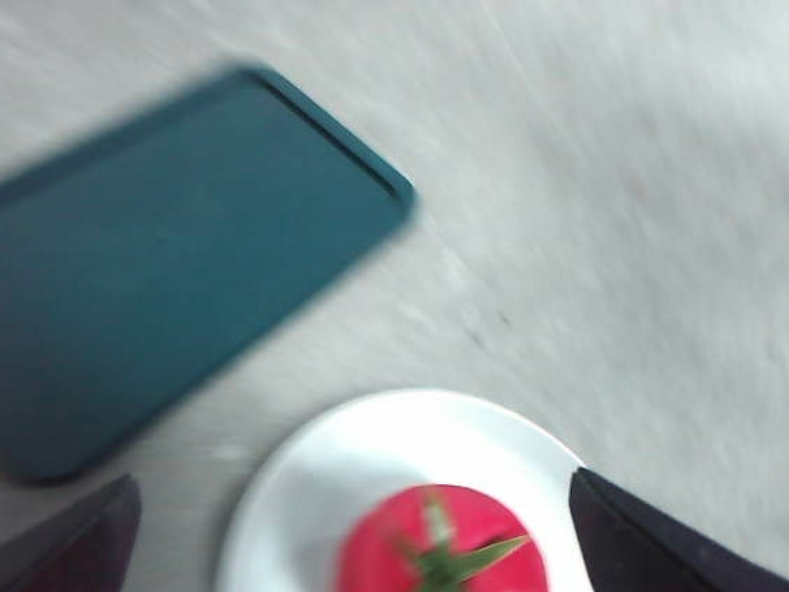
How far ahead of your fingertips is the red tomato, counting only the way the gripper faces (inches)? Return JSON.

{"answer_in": 2.8}

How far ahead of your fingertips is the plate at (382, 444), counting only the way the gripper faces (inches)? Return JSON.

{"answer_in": 6.4}

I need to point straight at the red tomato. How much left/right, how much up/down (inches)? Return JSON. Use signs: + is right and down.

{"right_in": 1.1, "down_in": 3.5}

